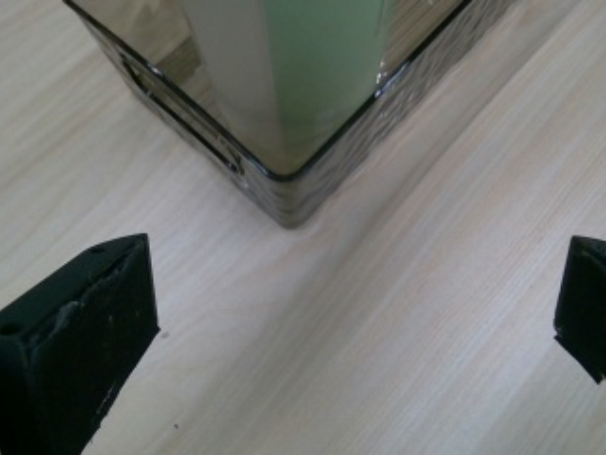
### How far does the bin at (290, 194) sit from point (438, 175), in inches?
approximately 4.4 inches

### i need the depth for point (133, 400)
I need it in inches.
approximately 8.6 inches

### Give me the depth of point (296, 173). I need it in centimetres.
approximately 17.1 centimetres

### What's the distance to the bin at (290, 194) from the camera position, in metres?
approximately 0.185 metres

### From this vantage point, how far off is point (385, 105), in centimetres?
approximately 19.5 centimetres

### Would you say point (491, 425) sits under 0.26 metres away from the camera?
yep

